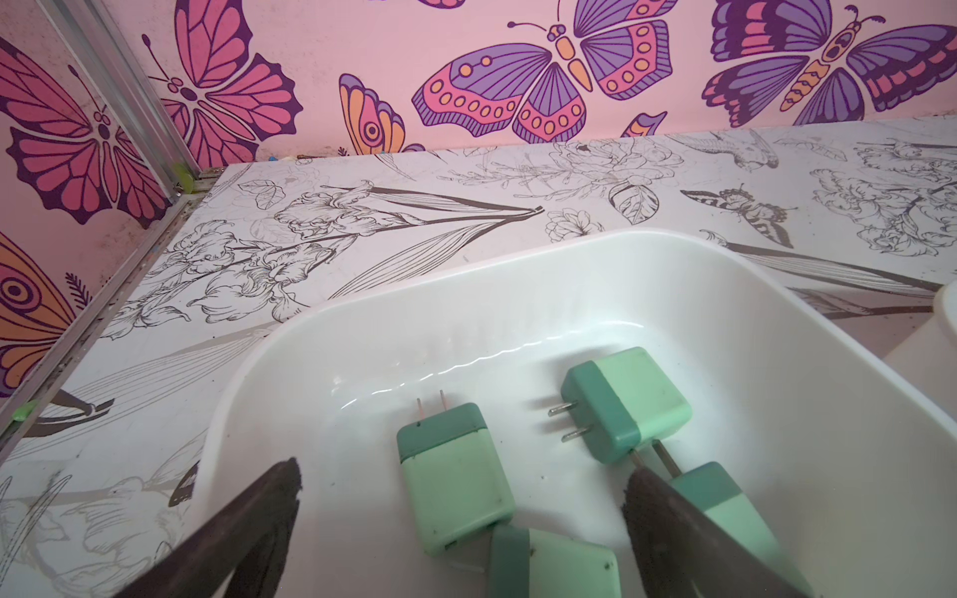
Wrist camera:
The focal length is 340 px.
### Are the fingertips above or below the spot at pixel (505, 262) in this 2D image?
In the 2D image, the fingertips are below the spot at pixel (505, 262).

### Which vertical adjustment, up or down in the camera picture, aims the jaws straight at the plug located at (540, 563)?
Head down to aim at the plug located at (540, 563).

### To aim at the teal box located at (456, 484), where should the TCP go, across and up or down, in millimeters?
Move the gripper 3 mm to the left and 42 mm down.

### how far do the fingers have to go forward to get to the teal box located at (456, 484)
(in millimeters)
About 29 mm, forward only.

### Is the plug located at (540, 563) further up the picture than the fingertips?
No.

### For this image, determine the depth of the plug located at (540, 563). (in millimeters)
I'd say 121 mm.

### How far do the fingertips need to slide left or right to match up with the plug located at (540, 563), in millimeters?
Estimate: 28 mm to the right.

